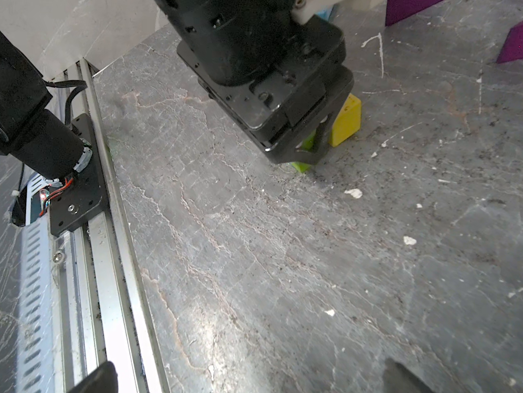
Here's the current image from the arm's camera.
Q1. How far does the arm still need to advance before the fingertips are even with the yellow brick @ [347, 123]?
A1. Close to 0.175 m.

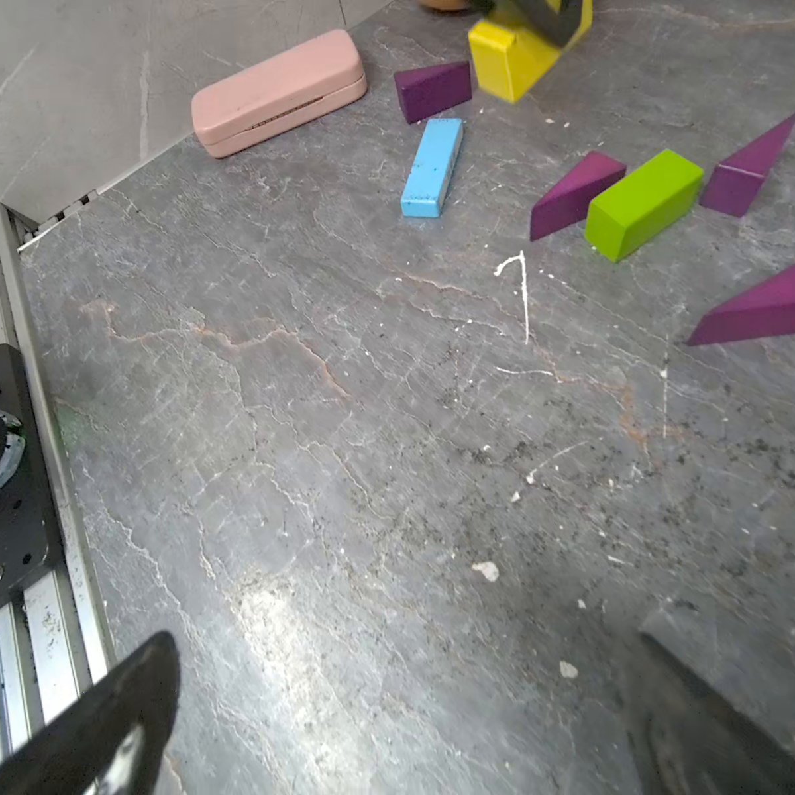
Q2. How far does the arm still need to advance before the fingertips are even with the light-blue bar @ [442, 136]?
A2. Close to 0.334 m.

